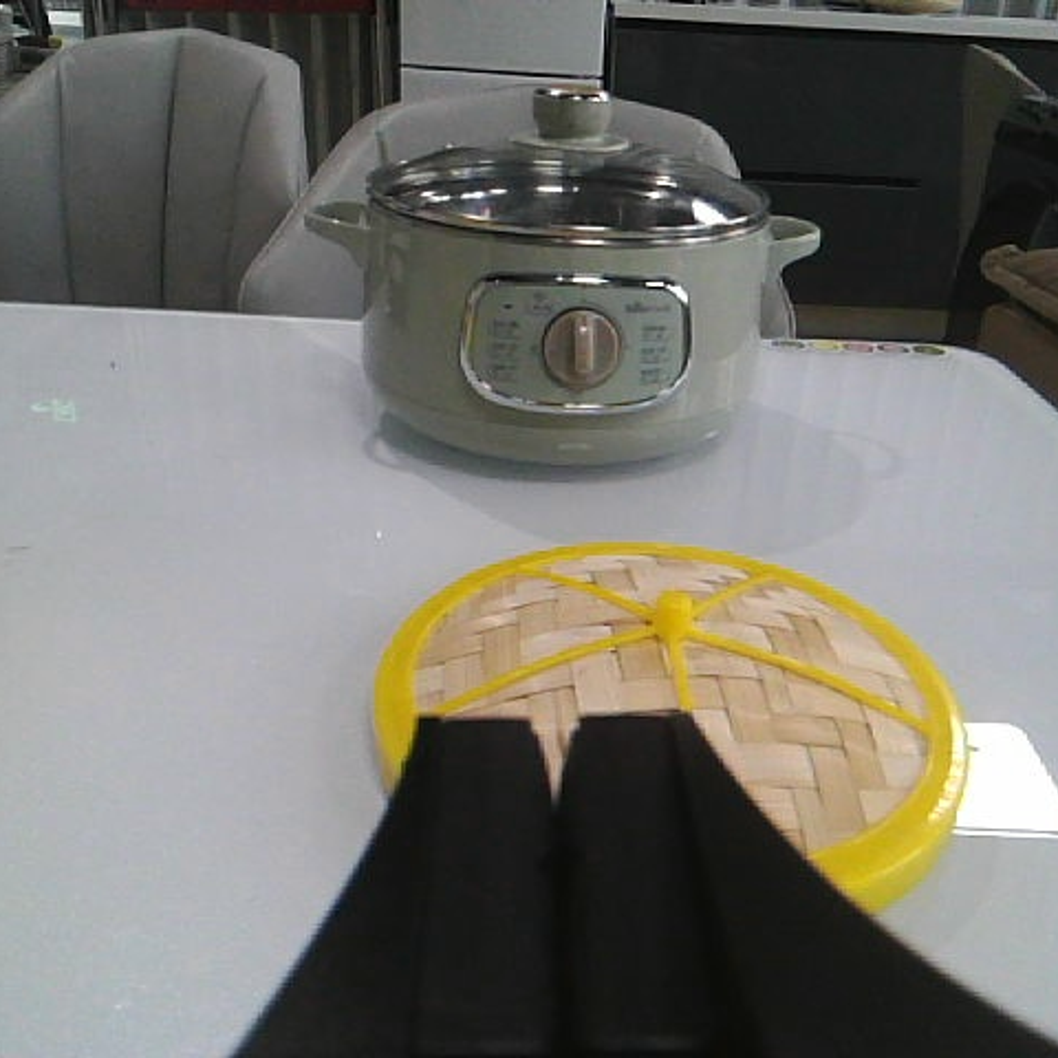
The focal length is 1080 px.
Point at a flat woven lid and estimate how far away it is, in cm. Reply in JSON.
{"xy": [728, 662], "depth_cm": 39.5}
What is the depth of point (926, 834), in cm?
34.7
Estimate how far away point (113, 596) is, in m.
0.488
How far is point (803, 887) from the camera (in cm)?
8.4
